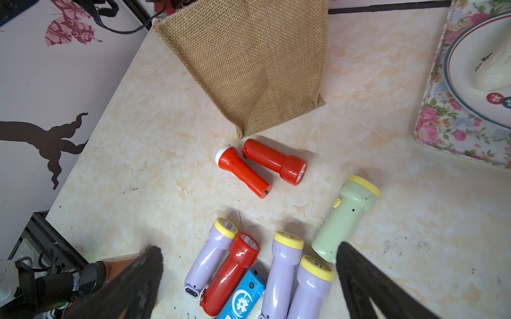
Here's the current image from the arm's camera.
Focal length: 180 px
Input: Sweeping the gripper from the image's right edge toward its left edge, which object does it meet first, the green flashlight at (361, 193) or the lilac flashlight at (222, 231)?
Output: The green flashlight.
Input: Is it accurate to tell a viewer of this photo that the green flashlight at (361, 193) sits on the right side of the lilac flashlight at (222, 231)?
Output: Yes.
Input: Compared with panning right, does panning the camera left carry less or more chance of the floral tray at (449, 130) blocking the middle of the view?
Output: Less.
